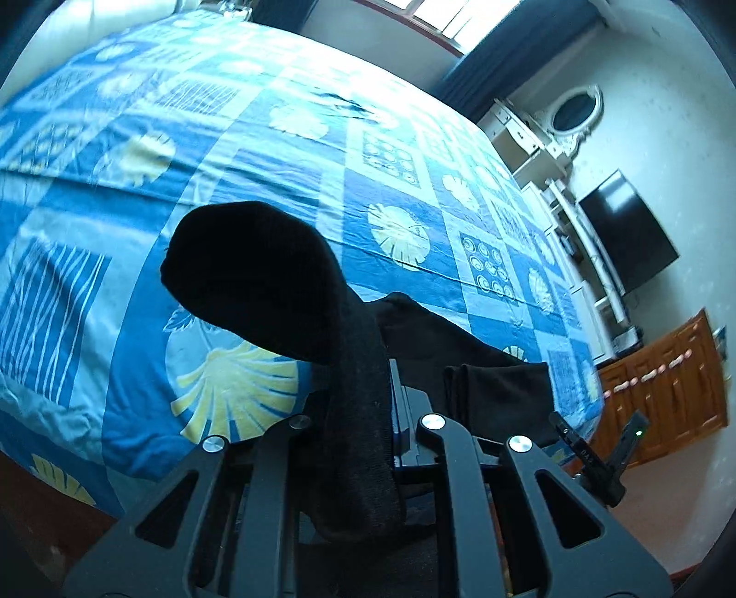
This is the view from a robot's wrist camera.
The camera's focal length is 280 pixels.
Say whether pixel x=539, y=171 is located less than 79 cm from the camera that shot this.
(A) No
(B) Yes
A
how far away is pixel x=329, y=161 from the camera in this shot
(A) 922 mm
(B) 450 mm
B
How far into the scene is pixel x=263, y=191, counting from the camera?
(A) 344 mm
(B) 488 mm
A
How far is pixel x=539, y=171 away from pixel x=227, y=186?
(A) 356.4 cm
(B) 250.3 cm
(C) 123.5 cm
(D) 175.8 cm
B
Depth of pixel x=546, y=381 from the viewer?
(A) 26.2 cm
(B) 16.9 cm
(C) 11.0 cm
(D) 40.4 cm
D
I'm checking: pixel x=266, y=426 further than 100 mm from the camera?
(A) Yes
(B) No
A
